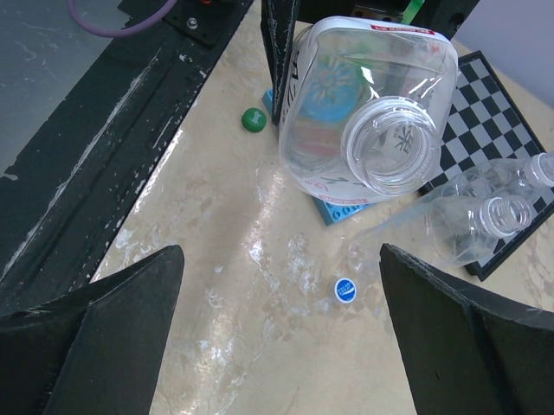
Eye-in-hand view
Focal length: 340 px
Would point (294, 118) be farther from the viewpoint than the blue cap near (345, 290)? Yes or no?
=> no
Looking at this photo, what's the depth of point (192, 167)?
=> 38.7 cm, roughly.
Please report the distance between the lens and point (504, 129).
=> Roughly 58.8 cm.
nearer the camera? point (512, 197) or point (158, 356)
=> Going with point (158, 356).
What's the distance from my viewpoint to point (78, 346)?
=> Roughly 7.5 cm.
Is the separation between point (93, 373) and the camera under 15 cm? Yes or no?
=> yes
